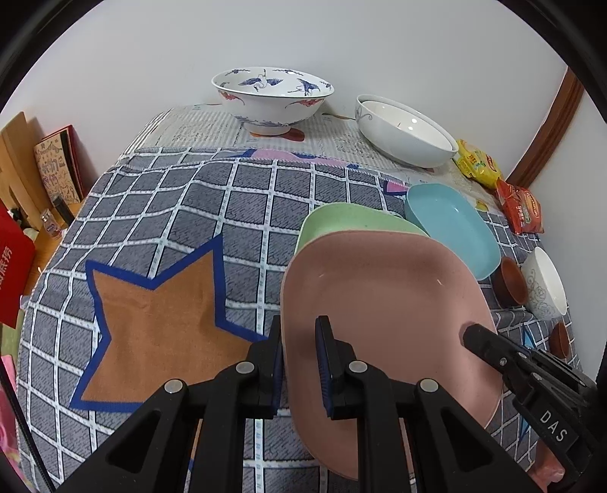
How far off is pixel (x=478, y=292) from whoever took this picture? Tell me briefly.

From the lens, pixel (x=478, y=292) is about 12.9 centimeters away.

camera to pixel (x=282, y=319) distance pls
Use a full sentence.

Seen from the camera, pixel (x=282, y=319) lies at a depth of 10.9 centimeters.

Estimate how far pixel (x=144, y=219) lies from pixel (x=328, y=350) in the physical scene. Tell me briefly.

Pixel (x=328, y=350) and pixel (x=144, y=219) sit about 19.4 centimeters from each other.

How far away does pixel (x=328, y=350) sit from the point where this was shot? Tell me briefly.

The range from the camera to pixel (x=328, y=350) is 8.9 centimeters.

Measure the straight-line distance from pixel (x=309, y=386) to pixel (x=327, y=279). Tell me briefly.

As the crow flies, pixel (x=309, y=386) to pixel (x=327, y=279) is 6.7 centimeters.

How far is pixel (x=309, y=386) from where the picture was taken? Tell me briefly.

Along the camera's viewing axis, pixel (x=309, y=386) is 10.8 centimeters out.

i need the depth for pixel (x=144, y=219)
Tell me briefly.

The camera depth at pixel (x=144, y=219) is 17.8 centimeters.

